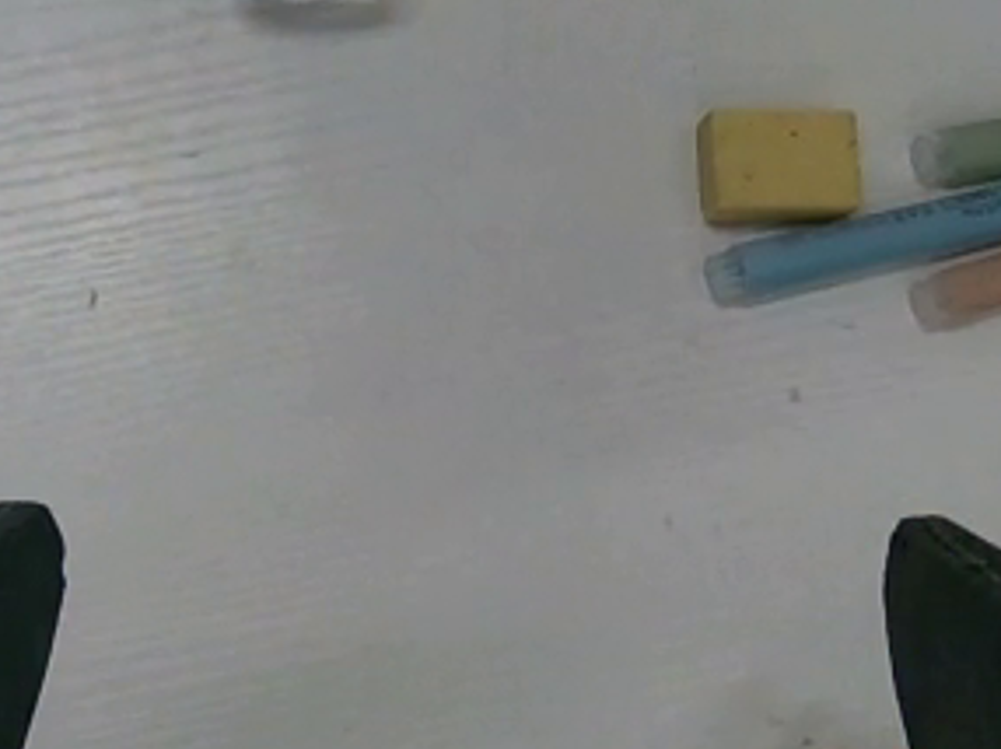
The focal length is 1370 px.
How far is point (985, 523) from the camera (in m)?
0.299
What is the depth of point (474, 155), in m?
0.291
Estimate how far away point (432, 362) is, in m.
0.284
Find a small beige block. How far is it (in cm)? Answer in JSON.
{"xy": [775, 166], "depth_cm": 28.9}
